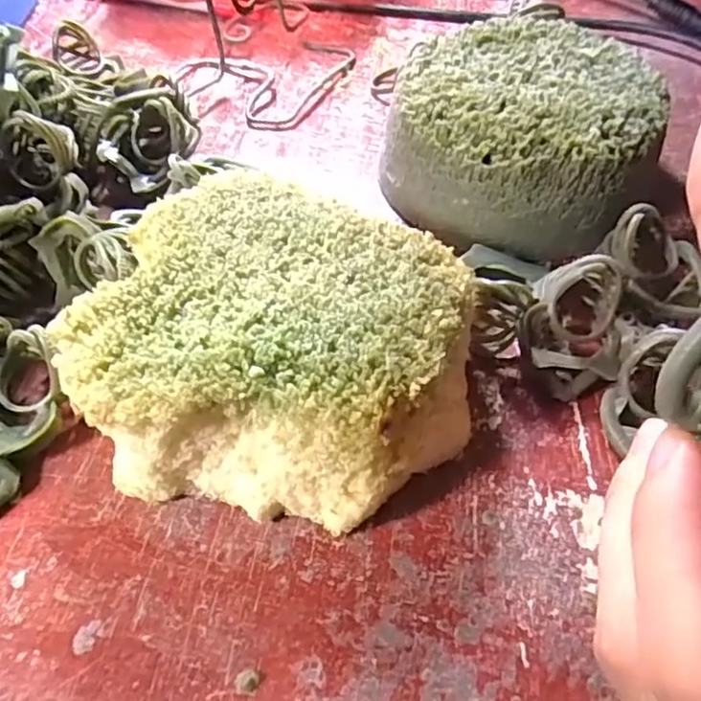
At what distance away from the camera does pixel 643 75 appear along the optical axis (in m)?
0.231

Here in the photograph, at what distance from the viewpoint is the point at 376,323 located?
0.163 metres

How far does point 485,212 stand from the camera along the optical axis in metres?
0.223

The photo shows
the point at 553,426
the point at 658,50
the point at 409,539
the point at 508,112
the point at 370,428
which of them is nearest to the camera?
the point at 370,428

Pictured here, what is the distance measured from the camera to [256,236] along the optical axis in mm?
184

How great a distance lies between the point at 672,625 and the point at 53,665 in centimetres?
14.3

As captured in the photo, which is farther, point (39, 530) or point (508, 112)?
point (508, 112)

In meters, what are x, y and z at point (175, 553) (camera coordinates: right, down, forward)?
(-0.049, 0.057, 0.169)

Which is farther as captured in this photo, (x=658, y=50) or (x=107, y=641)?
(x=658, y=50)

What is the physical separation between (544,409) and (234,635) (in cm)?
11.5

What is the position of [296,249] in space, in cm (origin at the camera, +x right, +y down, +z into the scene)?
(-1.6, -3.0, 18.1)

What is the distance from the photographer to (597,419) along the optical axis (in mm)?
191

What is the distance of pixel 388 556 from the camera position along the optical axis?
16.7cm

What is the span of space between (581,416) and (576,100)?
11.5cm

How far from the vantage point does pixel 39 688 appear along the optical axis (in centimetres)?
14.9

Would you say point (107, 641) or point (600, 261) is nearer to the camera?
point (107, 641)

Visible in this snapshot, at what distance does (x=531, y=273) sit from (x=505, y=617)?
0.115 meters

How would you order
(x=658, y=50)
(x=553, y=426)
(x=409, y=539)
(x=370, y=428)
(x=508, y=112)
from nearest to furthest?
1. (x=370, y=428)
2. (x=409, y=539)
3. (x=553, y=426)
4. (x=508, y=112)
5. (x=658, y=50)

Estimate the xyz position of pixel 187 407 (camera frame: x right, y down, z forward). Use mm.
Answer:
(-40, 14, 149)

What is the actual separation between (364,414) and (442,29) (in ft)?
0.920

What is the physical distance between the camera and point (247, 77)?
1.031 feet

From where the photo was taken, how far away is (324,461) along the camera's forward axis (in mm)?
157

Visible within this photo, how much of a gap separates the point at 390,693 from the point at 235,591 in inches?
1.87
